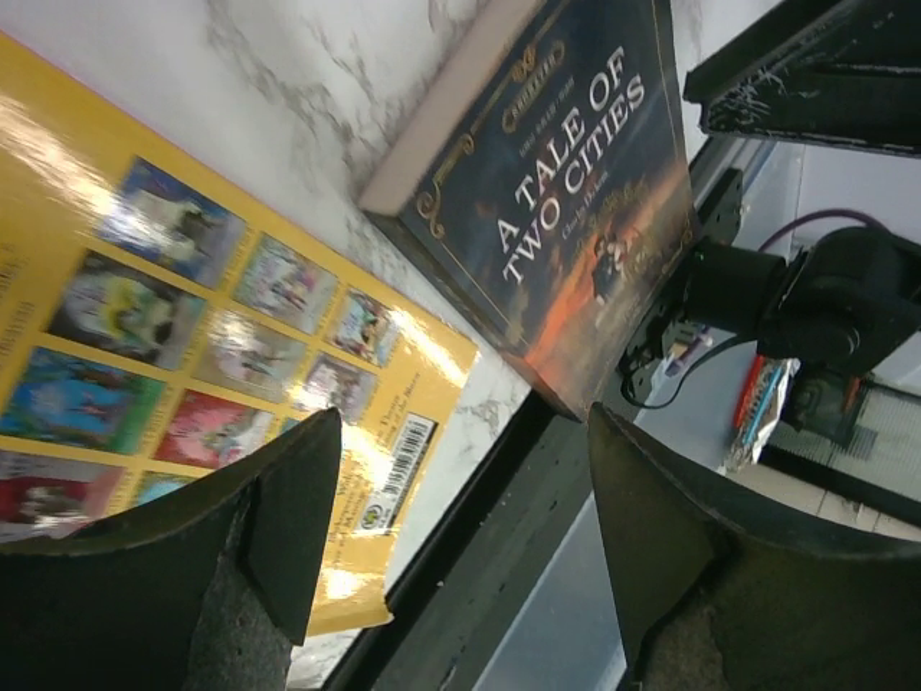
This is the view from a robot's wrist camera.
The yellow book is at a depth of 145 mm.
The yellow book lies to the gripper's left.
